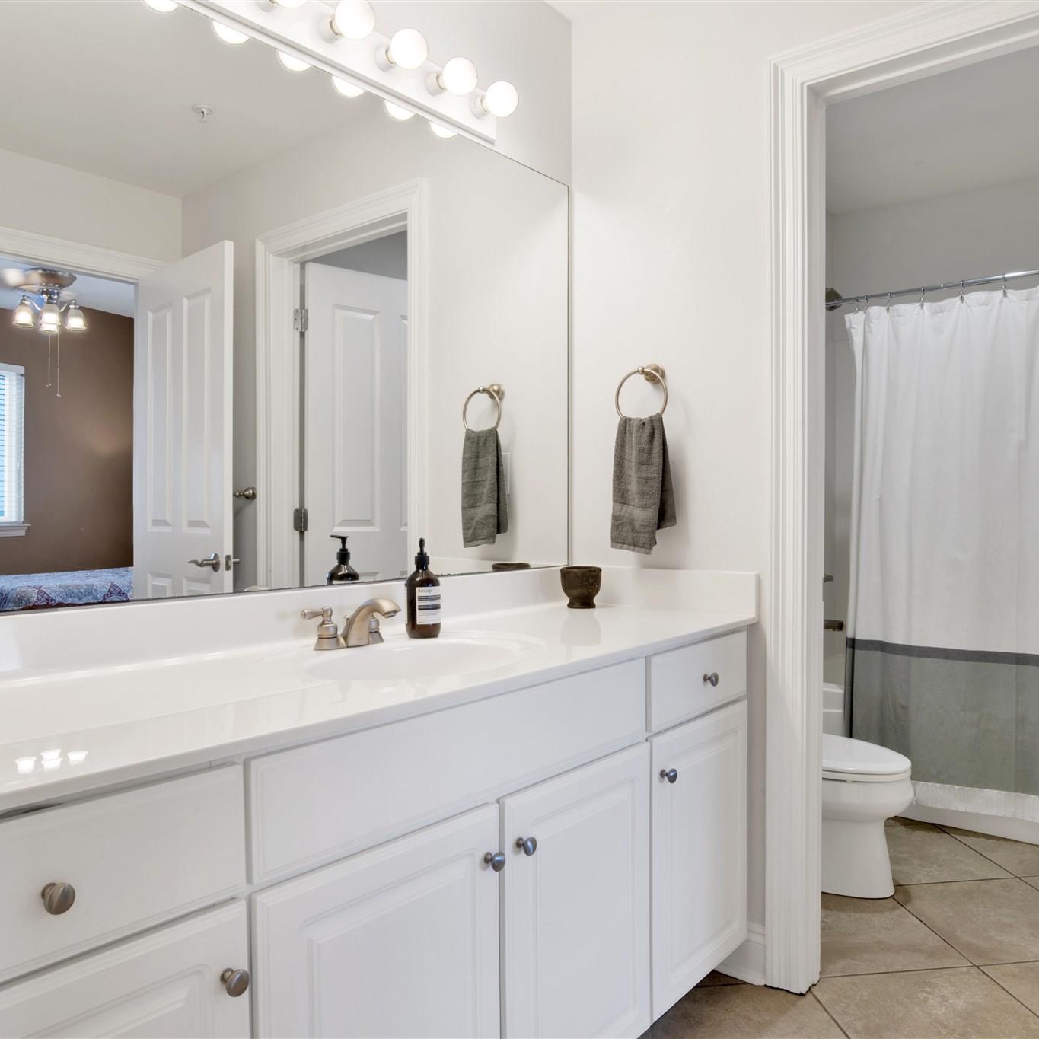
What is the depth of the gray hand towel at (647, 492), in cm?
203.5
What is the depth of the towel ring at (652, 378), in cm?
204.9
